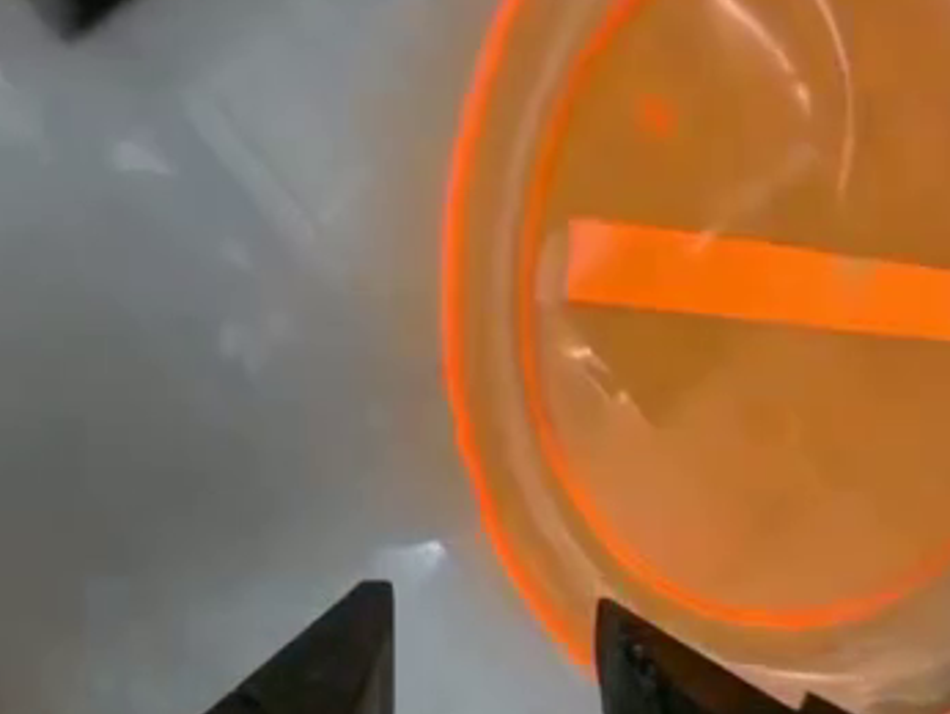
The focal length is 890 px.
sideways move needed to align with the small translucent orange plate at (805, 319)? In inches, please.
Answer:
2.3 in right
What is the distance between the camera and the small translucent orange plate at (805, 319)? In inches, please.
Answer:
5.9 in
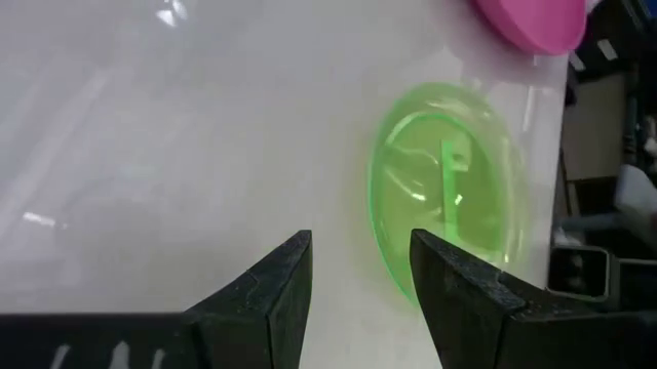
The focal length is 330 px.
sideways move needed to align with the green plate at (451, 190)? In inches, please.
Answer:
3.0 in right
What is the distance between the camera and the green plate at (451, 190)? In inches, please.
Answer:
9.3 in
